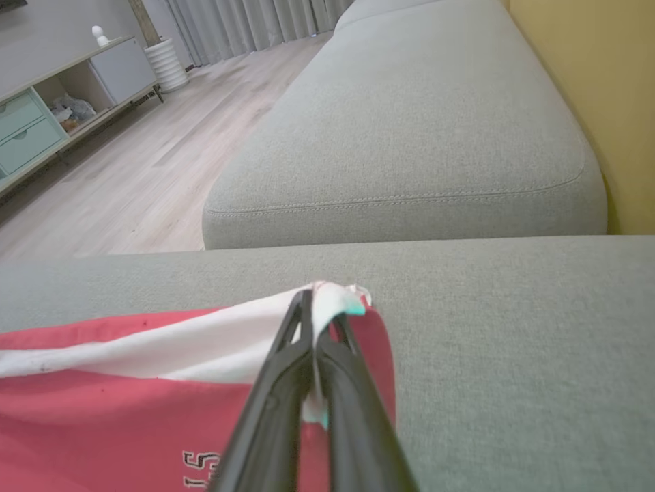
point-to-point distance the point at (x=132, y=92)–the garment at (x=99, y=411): 289.9 cm
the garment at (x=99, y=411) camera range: 16.9 cm
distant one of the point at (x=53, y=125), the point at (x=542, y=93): the point at (x=53, y=125)
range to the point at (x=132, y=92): 245.5 cm
